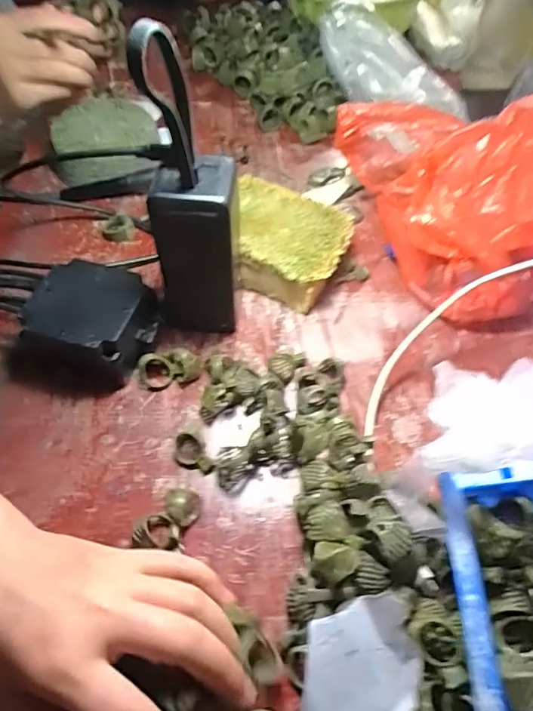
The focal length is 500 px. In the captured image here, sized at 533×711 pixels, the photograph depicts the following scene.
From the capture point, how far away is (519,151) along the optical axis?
362 mm

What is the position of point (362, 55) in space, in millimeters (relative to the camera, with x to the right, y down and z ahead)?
(112, -349, 577)

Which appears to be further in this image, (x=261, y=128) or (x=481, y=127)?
(x=261, y=128)

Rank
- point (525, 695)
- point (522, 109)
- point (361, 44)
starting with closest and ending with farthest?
point (525, 695)
point (522, 109)
point (361, 44)

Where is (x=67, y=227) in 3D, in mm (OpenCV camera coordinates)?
(-191, -123, 476)

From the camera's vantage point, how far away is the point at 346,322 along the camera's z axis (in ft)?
1.383

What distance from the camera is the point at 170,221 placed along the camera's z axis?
1.064 feet

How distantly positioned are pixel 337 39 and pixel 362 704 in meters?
0.660

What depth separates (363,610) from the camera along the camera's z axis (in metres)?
0.247

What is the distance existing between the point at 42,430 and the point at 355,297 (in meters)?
0.275

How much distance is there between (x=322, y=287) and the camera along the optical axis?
0.439 metres

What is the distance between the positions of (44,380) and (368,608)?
282mm

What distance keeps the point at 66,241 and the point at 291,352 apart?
0.245m

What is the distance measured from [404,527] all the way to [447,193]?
256 mm

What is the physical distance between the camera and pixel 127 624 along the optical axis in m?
0.230

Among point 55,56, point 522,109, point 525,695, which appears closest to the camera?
point 525,695

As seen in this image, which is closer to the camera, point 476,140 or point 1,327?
point 476,140

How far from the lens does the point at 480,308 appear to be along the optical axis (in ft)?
1.298

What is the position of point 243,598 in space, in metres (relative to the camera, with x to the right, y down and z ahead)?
(-0.014, 0.146, 0.297)

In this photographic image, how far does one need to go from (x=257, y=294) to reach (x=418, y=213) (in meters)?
0.147

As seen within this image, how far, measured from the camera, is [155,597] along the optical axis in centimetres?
24.7

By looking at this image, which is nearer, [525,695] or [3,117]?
[525,695]

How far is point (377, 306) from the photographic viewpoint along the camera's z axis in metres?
0.433
